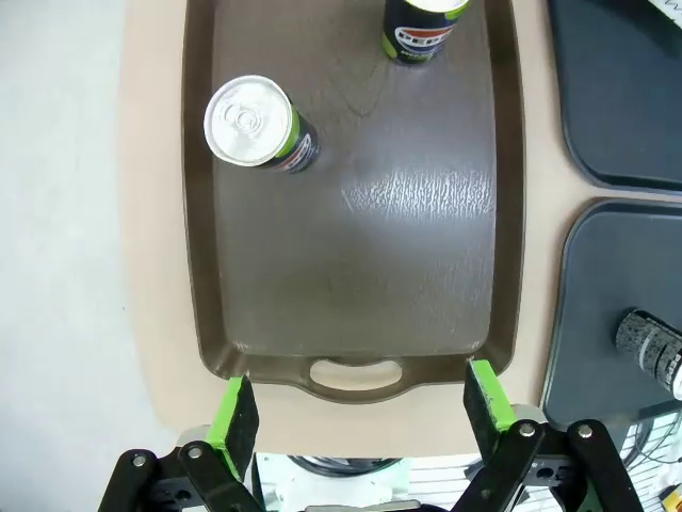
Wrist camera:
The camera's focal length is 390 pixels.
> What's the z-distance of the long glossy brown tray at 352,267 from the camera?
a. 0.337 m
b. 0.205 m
a
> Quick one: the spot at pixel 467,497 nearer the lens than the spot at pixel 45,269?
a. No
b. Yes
b
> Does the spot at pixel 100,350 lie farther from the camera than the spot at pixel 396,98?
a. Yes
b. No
a
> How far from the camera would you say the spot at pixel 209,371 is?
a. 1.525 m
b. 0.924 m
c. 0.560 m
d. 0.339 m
d
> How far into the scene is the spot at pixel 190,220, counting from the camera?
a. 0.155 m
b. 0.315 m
b
